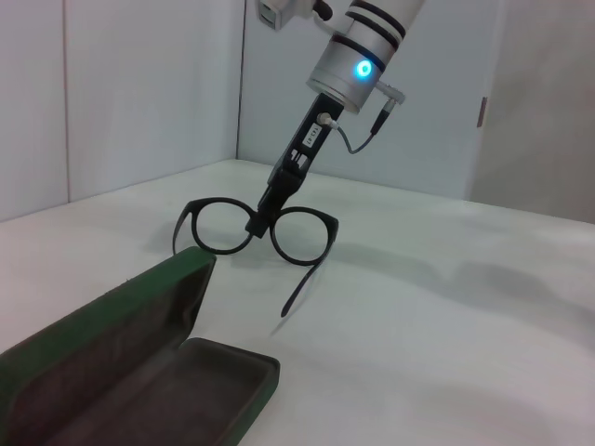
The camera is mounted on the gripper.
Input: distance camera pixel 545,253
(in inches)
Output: 25.5
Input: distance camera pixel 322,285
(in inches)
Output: 19.6
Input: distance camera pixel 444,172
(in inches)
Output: 33.7
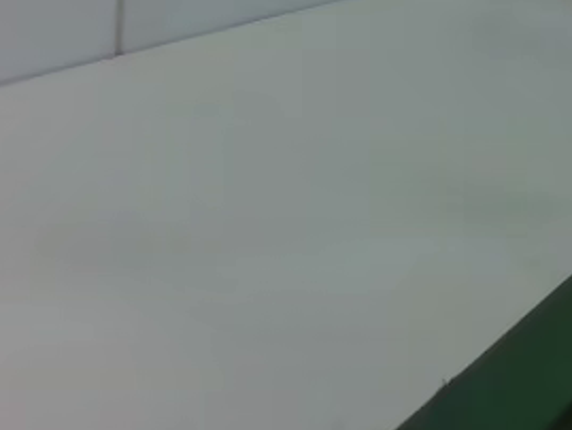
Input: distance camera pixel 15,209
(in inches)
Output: 16.5
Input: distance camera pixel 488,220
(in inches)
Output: 18.1
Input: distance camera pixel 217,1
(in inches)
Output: 23.8
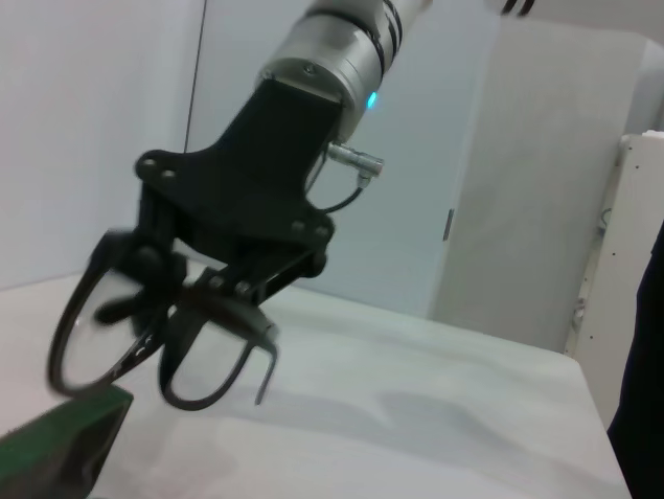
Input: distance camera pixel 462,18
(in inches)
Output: 31.7
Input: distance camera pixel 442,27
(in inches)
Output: 31.9
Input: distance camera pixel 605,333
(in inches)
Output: 72.6
